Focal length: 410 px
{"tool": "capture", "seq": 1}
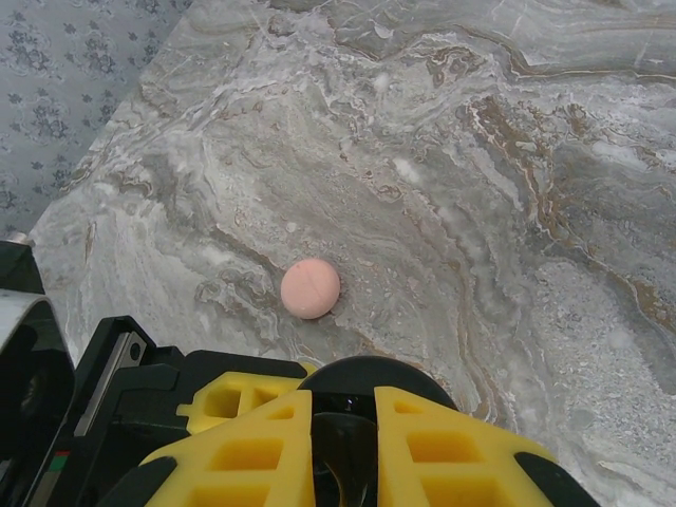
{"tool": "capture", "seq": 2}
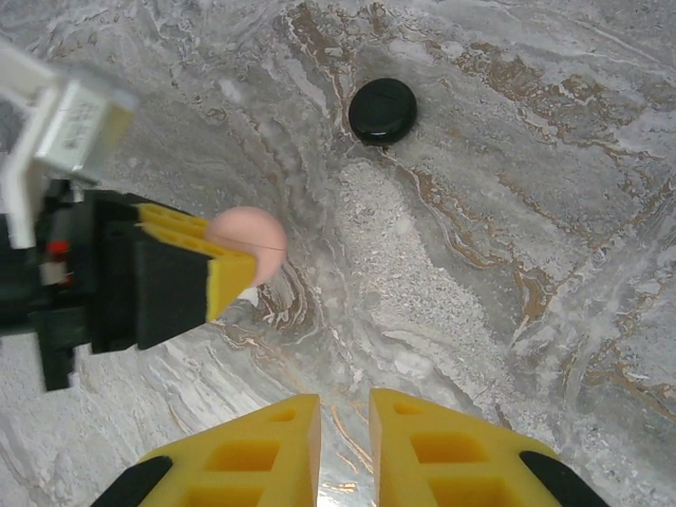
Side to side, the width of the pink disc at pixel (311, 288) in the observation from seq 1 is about 4.8 centimeters.
